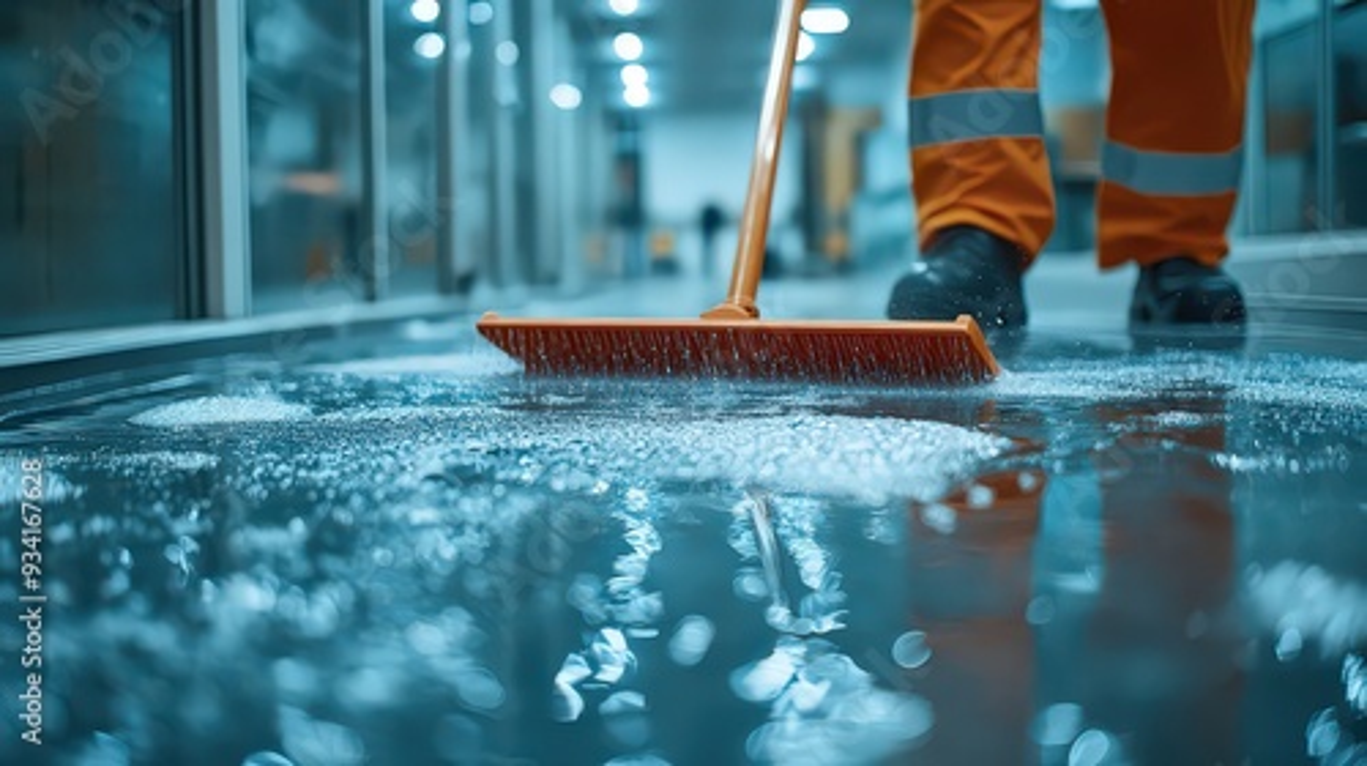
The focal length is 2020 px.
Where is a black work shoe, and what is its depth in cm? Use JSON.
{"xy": [963, 280], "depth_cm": 260.2}
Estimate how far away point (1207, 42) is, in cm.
282.9
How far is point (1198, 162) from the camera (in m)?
2.991
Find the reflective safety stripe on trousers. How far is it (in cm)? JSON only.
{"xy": [1171, 170], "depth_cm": 300.6}
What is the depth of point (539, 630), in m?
1.210
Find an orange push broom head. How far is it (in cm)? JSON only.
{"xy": [747, 348], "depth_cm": 208.0}
